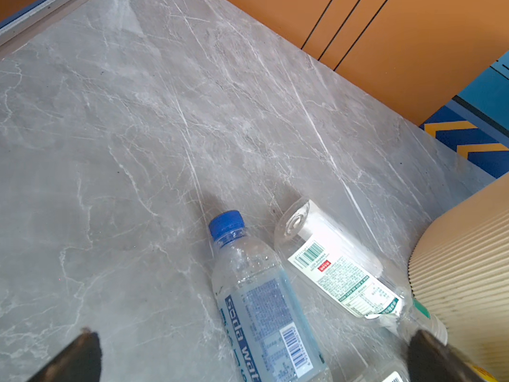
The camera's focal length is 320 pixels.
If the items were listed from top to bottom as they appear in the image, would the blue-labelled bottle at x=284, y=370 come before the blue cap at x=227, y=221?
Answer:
no
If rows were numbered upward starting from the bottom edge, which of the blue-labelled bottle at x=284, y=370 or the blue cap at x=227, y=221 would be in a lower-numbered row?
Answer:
the blue-labelled bottle
